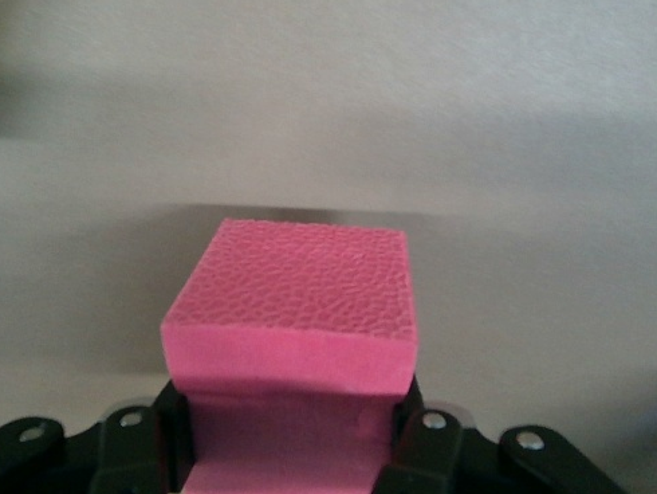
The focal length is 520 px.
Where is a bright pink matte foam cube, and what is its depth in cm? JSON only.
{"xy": [290, 328], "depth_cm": 11.8}
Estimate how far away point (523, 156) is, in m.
0.218
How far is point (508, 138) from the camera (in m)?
0.216
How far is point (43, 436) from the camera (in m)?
0.107
